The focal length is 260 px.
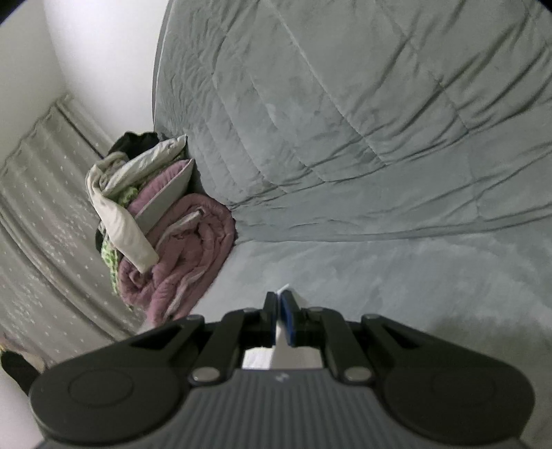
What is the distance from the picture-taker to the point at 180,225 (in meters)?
0.863

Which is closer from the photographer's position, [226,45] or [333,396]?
[333,396]

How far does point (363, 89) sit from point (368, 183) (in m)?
0.150

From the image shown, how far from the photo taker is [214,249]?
0.916 meters

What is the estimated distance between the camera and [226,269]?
0.828m

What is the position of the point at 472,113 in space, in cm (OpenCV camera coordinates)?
(20.5, -13.1, 18.8)

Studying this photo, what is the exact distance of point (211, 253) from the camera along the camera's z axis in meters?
0.906

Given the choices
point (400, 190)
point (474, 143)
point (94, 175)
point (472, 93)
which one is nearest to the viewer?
point (472, 93)

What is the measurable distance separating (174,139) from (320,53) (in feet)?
2.696

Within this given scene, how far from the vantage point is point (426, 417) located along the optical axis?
3.5cm

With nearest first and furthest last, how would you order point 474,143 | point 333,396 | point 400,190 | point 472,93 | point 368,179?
1. point 333,396
2. point 472,93
3. point 474,143
4. point 400,190
5. point 368,179

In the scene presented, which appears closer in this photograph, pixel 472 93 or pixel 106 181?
pixel 472 93

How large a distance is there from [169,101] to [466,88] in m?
0.900

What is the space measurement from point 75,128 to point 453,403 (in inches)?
121.55

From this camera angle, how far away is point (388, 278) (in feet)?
1.014

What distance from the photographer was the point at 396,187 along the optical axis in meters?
0.319

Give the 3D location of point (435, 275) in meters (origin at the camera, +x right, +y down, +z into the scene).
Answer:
(0.181, 0.043, 0.252)

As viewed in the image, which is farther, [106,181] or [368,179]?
[106,181]

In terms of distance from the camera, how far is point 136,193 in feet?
2.674

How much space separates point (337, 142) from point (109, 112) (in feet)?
8.254

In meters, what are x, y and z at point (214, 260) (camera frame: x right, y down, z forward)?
(-0.234, 0.082, 0.904)

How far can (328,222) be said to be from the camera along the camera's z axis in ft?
1.497

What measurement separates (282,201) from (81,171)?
2436 mm
